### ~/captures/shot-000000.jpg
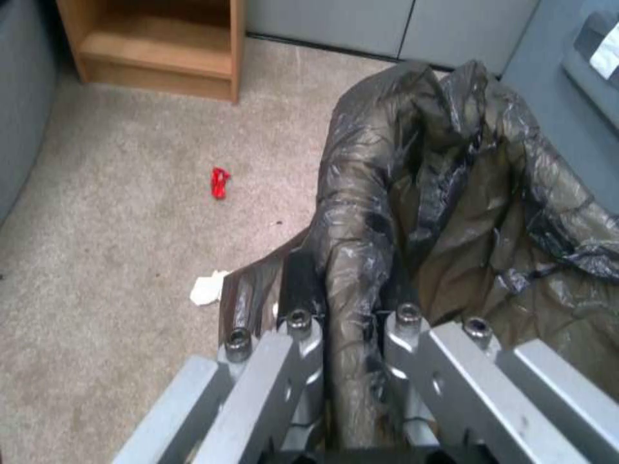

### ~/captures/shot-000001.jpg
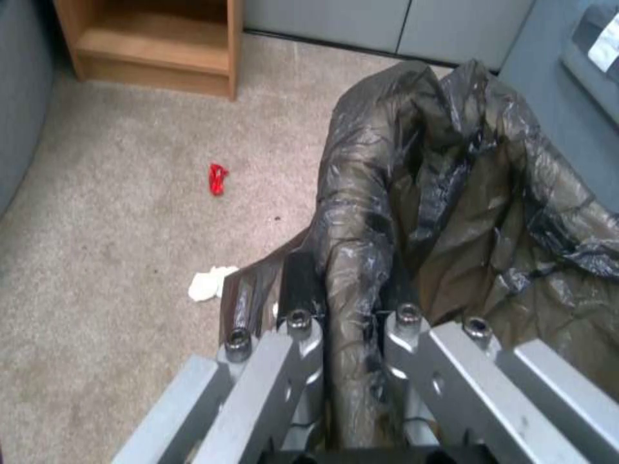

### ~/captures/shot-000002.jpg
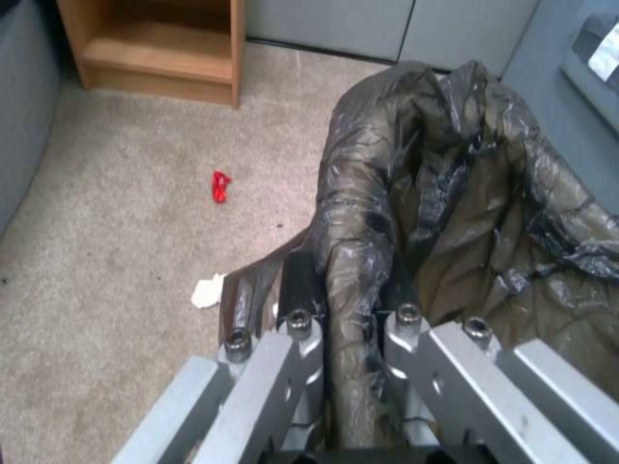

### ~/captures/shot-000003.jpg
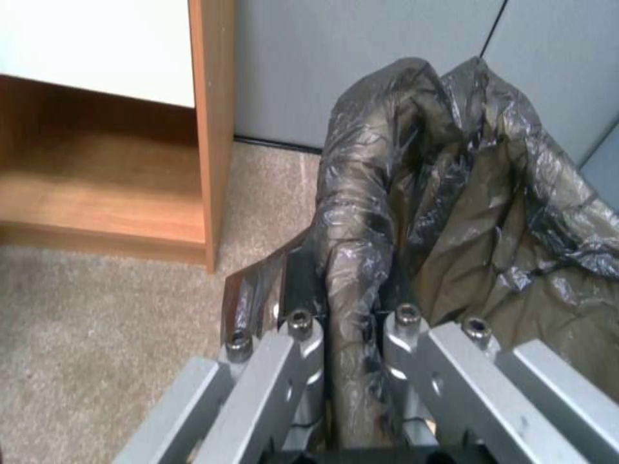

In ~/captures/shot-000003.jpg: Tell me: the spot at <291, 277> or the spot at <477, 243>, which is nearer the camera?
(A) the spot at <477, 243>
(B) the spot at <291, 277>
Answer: B
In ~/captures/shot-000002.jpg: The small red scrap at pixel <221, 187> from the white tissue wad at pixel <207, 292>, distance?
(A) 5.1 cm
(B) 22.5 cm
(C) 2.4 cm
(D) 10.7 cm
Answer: B
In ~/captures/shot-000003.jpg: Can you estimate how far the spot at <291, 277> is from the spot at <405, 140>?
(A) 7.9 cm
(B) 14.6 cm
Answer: A
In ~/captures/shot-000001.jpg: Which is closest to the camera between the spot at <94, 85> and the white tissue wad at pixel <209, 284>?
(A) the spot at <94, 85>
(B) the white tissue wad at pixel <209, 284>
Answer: B
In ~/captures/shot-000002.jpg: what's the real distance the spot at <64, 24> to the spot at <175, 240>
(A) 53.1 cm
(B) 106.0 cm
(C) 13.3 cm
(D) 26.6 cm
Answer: A
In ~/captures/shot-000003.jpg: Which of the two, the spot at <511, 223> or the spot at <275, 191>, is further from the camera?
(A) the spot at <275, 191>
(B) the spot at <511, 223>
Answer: A
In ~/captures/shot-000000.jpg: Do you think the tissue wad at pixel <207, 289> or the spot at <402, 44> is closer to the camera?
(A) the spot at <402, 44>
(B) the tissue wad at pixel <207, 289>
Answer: B
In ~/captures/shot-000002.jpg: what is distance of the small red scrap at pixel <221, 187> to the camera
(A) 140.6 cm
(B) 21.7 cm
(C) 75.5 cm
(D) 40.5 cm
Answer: C
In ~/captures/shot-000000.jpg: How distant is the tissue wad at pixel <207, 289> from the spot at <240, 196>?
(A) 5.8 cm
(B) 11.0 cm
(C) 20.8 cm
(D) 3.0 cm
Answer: C
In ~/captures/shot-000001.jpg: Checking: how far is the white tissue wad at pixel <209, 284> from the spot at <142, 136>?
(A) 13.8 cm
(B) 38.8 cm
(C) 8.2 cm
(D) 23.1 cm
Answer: B
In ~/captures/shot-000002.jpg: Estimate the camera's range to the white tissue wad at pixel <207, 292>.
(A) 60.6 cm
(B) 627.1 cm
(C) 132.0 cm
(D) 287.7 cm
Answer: A
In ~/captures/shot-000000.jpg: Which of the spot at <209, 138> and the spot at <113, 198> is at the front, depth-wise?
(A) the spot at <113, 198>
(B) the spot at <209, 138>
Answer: A
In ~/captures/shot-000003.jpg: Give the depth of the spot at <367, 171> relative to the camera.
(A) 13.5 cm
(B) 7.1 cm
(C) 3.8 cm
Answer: A
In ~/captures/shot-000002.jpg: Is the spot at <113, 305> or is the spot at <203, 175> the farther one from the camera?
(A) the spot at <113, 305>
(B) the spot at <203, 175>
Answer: B
